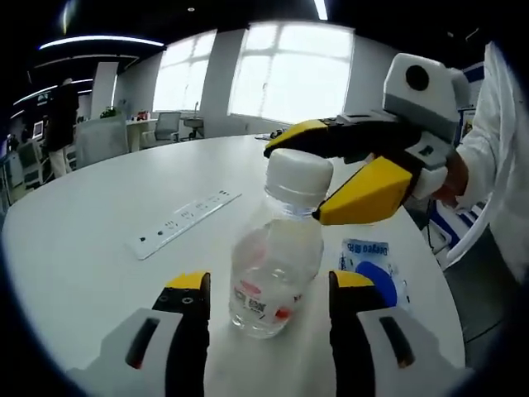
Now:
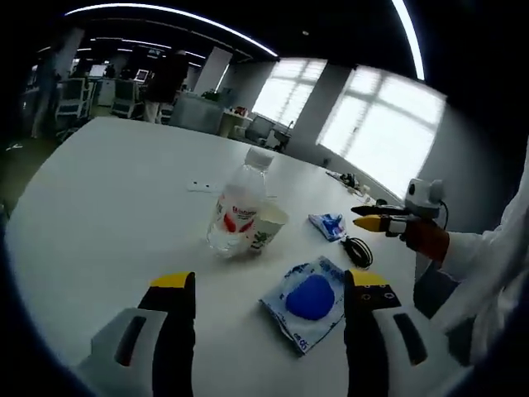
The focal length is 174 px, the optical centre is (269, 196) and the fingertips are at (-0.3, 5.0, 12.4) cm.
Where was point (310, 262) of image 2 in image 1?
[338, 251]
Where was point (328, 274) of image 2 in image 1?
[361, 253]
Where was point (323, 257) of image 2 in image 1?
[348, 239]
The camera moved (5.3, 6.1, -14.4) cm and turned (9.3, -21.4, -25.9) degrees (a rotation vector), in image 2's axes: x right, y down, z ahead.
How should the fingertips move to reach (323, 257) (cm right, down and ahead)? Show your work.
In image 1: (348, 239)
Lens distortion: small
Without the rotation = (348, 239) rotated by (-9.3, 21.4, 25.9) degrees = (408, 348)
Shift in y = 348 - 257 = 91 px
Pixels from centre = 348 - 196 = 152 px
Depth = (focal length * move down - pixels from centre * move ahead) / shift = (174 * 6.1 - 152 * (-14.4)) / 91 = (1061.4 - (-2188.8)) / 91 = 3250.2 / 91 = 35.7 cm
Right of the camera ~ 11.9 cm
Down from the camera ~ 13.6 cm
Offset = (right, down, depth) - fingertips = (11.9, 13.6, 35.7) - (-0.3, 5.0, 12.4) = (12.2, 8.6, 23.3) cm
Is that point where the fingertips would close? no
